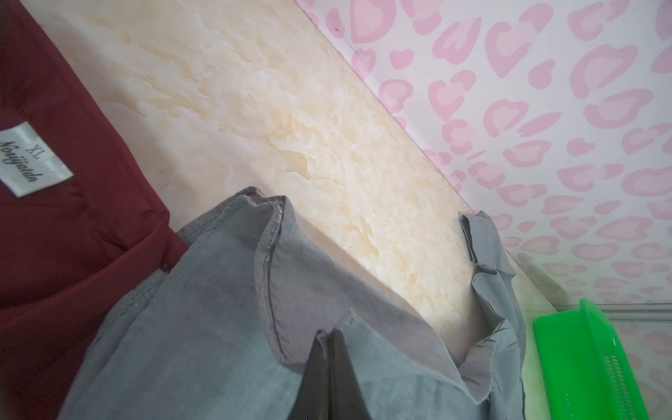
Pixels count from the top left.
Which is nearer to the camera, would you say: the spot at pixel <413, 280> or the spot at pixel <353, 34>?
Answer:
the spot at pixel <413, 280>
Can you tell how far the spot at pixel <558, 296> is from the camera, in metres? Round it.
Answer:
0.67 m
For the spot at pixel <566, 383> and the spot at pixel <127, 284>, whose distance to the camera is larger?
Answer:
the spot at pixel <566, 383>
